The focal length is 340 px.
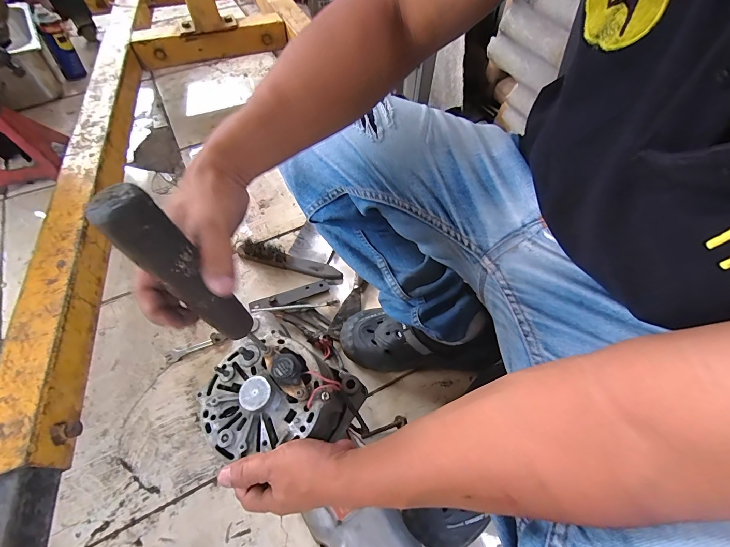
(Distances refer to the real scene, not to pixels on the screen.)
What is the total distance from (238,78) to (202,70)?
13.8cm

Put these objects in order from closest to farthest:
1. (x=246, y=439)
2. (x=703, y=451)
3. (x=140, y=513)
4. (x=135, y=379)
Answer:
(x=703, y=451) < (x=246, y=439) < (x=140, y=513) < (x=135, y=379)

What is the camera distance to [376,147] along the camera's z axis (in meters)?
0.40

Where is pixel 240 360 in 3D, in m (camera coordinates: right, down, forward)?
(-0.143, 0.099, 0.392)

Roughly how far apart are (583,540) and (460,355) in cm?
36.5

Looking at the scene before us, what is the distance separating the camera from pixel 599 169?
23.5cm

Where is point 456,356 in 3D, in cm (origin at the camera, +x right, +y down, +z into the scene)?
(14.8, 13.5, 55.3)

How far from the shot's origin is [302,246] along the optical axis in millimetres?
765

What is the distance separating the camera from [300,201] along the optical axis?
0.44 meters

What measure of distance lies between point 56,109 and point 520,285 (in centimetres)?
135.7

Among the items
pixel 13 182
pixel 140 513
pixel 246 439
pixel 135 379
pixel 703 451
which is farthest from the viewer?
pixel 13 182

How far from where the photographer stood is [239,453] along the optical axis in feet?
1.11

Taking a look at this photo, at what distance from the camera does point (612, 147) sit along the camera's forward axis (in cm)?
21.8

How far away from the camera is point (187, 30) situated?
3.056 feet

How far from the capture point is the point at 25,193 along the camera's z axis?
2.719ft

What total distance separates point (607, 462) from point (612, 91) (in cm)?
21.9

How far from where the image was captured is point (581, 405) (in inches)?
7.57

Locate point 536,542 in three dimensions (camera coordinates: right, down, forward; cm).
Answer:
(10.1, 15.9, 20.2)

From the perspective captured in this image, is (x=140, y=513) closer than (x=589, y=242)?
No

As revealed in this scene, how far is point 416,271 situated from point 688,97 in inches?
13.20

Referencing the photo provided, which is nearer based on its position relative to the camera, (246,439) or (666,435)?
(666,435)

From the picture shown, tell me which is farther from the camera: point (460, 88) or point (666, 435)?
point (460, 88)

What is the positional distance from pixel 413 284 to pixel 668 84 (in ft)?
1.10
